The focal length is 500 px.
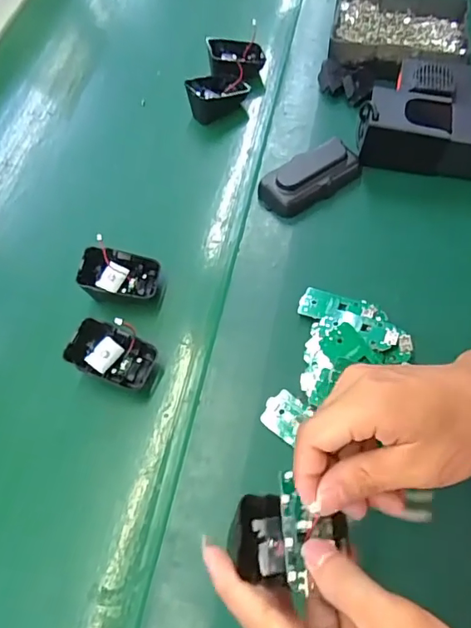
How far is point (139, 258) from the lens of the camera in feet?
1.538

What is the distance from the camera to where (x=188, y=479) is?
1.280ft

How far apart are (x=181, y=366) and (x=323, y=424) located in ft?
0.685

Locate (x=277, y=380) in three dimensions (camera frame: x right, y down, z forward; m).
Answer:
(0.036, 0.055, 0.417)

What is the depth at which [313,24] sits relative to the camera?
64.6 cm

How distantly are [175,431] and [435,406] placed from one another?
0.226 metres

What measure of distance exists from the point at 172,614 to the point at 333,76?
0.553 meters

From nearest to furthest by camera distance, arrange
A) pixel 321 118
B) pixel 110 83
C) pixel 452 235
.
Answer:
pixel 452 235 < pixel 321 118 < pixel 110 83

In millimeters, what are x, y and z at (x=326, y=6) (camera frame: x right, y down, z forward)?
(129, -428, 674)

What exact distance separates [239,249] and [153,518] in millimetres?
249

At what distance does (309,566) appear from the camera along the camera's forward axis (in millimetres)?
260

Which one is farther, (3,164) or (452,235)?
(3,164)

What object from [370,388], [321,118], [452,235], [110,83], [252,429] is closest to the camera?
[370,388]

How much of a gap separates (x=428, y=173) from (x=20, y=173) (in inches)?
17.78

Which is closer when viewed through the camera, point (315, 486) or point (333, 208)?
point (315, 486)

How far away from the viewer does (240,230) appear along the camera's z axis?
0.498 m

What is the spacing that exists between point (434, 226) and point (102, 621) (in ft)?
1.422

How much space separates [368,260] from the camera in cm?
46.2

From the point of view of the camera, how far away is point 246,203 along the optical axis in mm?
513

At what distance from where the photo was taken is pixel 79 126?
1.909ft

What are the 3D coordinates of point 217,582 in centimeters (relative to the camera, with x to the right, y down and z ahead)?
(-0.8, 13.2, 25.0)

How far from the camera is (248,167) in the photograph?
552 mm

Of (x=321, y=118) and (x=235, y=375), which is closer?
(x=235, y=375)
